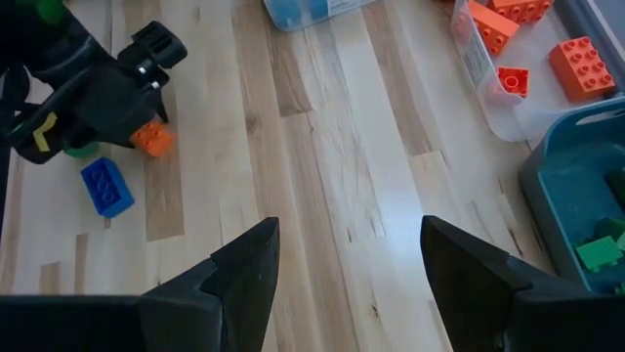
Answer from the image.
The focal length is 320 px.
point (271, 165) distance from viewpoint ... 370 mm
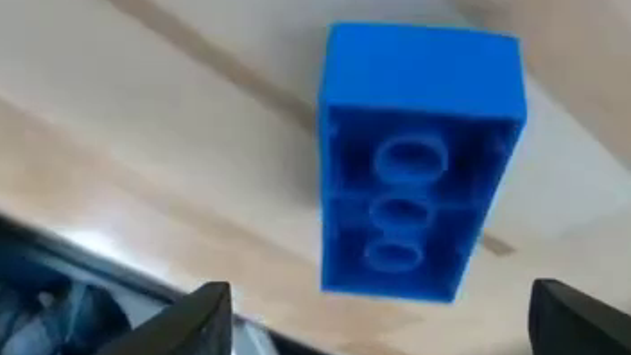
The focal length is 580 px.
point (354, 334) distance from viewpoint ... 221 mm
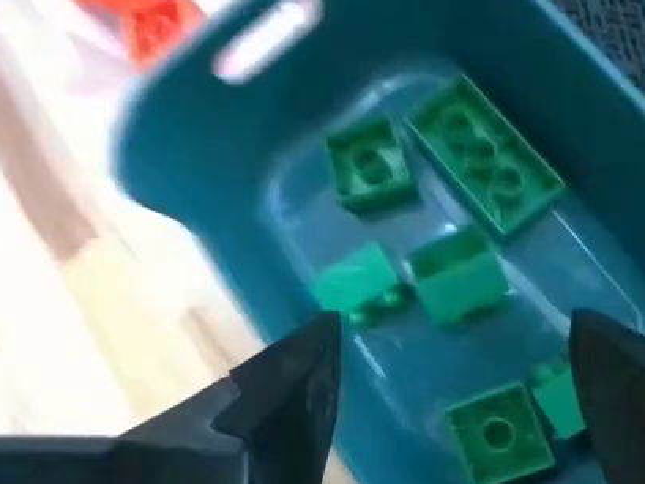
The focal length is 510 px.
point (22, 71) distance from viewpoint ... 320 mm
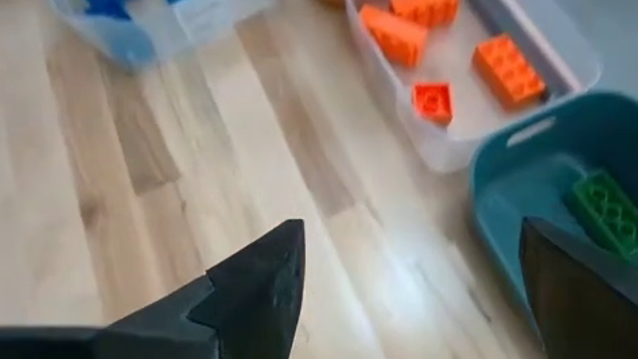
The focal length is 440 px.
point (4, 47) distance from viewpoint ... 447 mm
